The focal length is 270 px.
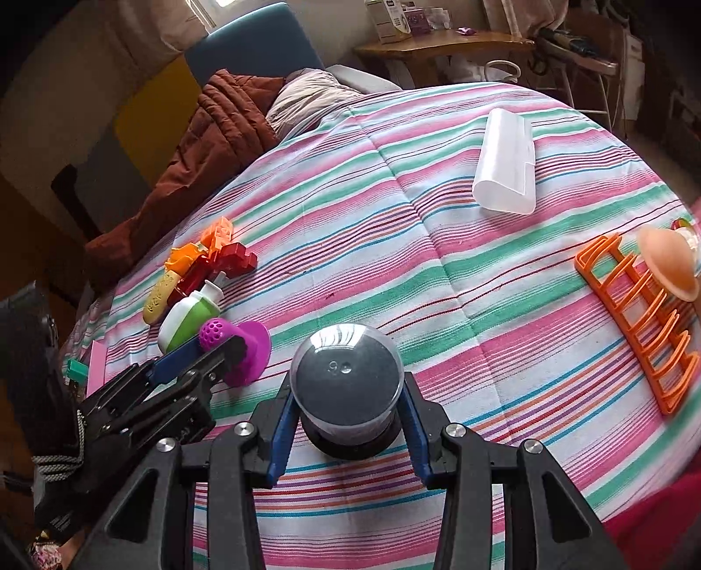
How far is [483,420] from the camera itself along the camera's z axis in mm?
124

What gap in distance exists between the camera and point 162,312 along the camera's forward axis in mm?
268

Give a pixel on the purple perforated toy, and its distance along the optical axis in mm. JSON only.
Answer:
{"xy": [258, 352], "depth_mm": 202}

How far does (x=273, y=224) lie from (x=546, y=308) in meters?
0.26

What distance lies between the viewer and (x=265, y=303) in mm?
225

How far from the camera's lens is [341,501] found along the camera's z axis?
12.8cm

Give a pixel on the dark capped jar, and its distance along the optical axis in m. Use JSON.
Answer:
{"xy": [346, 376], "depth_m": 0.093}

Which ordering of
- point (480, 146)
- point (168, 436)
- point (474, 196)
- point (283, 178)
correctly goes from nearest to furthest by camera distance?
point (168, 436), point (474, 196), point (480, 146), point (283, 178)

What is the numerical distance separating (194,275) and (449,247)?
25.4 centimetres

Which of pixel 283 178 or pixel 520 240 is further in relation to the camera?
pixel 283 178

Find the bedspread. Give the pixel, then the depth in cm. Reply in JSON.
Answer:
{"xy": [438, 284], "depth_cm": 17.3}

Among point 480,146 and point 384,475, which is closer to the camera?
point 384,475

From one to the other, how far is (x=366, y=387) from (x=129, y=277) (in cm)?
51.6

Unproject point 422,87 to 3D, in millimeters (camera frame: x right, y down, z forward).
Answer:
(219, -651, 579)

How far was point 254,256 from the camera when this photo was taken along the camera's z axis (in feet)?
0.82

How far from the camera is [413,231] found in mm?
201

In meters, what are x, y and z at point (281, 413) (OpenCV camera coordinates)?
(-0.023, 0.037, 0.086)

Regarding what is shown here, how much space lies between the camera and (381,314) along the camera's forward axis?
0.588 feet

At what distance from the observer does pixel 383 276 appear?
0.19 meters

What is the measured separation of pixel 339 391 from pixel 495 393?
3.73 inches
